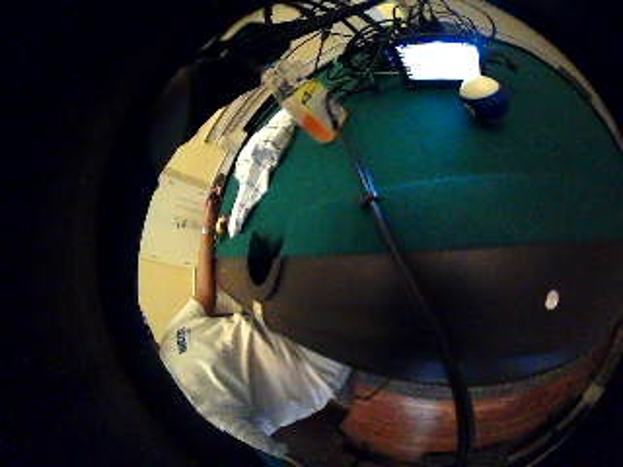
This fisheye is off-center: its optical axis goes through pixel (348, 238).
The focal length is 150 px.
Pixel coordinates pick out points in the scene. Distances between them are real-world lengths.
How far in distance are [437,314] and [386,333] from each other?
38mm

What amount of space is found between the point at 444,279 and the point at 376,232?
0.061m

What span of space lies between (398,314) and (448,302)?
34mm

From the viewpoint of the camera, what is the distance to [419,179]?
0.417 feet

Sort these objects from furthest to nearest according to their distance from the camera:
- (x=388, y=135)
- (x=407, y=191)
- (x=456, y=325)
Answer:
(x=388, y=135) > (x=407, y=191) > (x=456, y=325)

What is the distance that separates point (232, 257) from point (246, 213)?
118 mm

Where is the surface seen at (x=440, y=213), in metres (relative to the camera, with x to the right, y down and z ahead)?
(0.065, -0.018, 0.093)

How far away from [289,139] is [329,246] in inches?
12.58

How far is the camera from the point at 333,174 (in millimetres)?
194

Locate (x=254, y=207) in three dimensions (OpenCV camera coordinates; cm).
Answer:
(-23.7, -7.9, 32.7)

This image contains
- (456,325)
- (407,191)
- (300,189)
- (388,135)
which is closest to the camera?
(456,325)

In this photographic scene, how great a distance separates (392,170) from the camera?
14.6 centimetres

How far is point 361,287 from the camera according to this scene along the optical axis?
11.2 cm

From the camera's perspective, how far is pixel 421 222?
0.329 ft

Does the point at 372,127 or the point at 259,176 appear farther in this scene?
the point at 259,176

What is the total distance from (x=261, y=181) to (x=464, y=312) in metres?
0.407

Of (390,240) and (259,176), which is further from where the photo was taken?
(259,176)

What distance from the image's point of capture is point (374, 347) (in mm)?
94

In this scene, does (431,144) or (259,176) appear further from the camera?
(259,176)

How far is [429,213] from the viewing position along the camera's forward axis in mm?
98

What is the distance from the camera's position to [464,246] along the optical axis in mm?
78

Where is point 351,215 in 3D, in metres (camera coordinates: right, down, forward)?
(0.003, -0.022, 0.135)

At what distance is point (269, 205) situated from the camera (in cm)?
28.0
